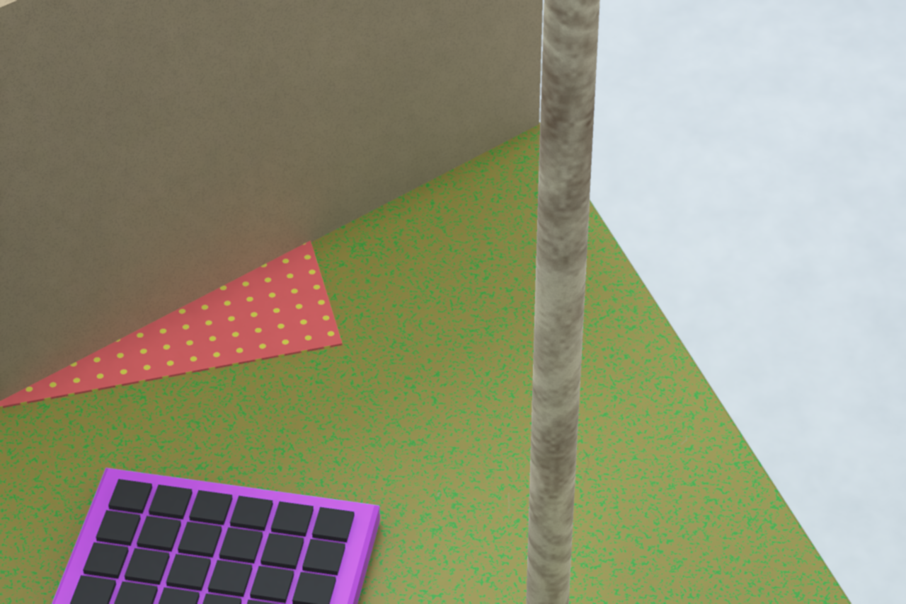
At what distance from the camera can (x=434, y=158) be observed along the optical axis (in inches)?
45.39

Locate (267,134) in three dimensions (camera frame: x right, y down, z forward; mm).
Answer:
(-91, -83, 1059)

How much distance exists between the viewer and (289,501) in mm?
982

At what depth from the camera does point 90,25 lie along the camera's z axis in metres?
0.95

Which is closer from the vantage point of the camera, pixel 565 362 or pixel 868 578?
pixel 565 362

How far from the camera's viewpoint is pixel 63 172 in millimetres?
986

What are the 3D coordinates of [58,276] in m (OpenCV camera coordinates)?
(-0.188, -0.012, 1.022)

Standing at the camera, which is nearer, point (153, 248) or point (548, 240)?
point (548, 240)

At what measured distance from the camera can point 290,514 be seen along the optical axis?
0.97 metres

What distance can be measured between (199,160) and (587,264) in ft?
0.70

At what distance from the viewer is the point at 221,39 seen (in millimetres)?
1002

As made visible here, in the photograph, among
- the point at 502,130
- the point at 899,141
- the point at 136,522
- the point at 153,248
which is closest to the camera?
the point at 136,522

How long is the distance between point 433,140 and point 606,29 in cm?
143.0

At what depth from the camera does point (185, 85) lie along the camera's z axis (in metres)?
1.00

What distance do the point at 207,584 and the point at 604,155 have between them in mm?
1484

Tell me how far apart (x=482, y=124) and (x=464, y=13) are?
3.18 inches

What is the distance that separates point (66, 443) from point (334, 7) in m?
0.25

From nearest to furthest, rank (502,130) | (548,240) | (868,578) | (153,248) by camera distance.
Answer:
(548,240) → (153,248) → (502,130) → (868,578)

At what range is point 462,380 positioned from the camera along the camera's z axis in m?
1.05

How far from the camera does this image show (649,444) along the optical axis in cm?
102.4

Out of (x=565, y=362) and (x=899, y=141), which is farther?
(x=899, y=141)

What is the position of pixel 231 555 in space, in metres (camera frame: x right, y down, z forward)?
(-0.099, 0.113, 0.956)

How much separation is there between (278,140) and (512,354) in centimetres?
15.8
